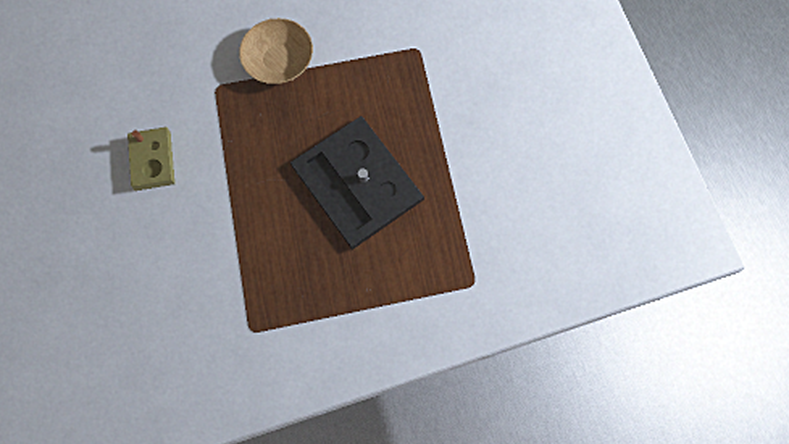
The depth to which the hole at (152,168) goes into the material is 10 mm.
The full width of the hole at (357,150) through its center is 28 mm.
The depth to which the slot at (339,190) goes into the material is 10 mm.
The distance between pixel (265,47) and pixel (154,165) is 210 mm.
